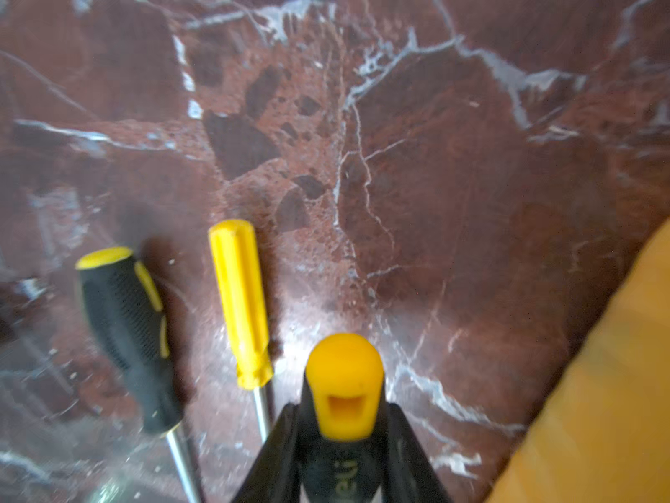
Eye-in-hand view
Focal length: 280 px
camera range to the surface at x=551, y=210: 11 cm
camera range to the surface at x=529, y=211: 11 cm
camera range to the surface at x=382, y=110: 11 cm
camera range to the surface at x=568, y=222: 11 cm
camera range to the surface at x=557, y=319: 12 cm
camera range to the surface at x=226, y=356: 14 cm
